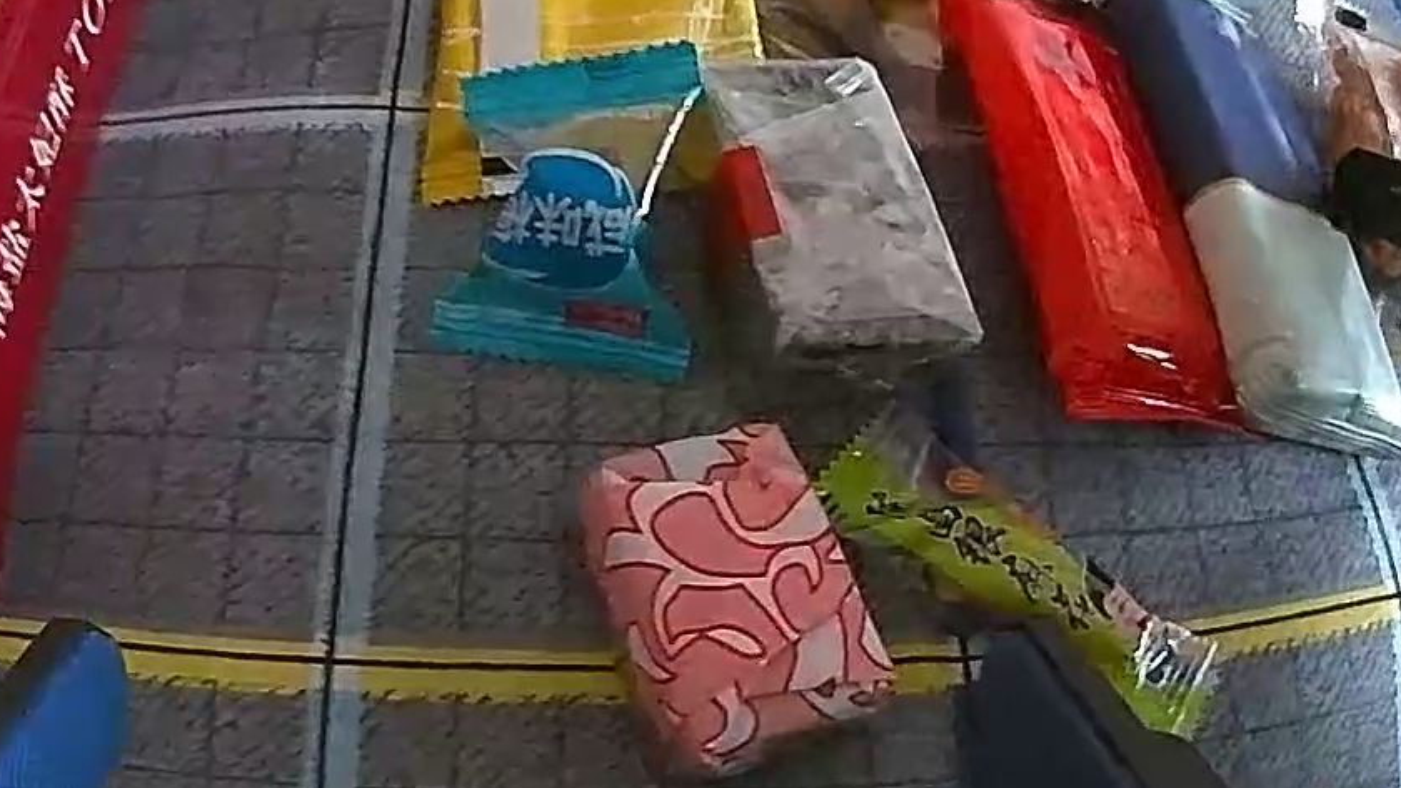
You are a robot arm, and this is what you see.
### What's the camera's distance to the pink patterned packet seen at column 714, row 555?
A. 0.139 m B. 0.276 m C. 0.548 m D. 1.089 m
A

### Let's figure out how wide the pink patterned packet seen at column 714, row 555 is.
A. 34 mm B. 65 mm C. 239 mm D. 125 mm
A

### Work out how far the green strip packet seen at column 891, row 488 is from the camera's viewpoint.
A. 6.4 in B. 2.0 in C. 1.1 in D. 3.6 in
A

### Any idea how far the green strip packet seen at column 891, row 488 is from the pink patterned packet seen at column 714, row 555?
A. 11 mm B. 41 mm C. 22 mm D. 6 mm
B

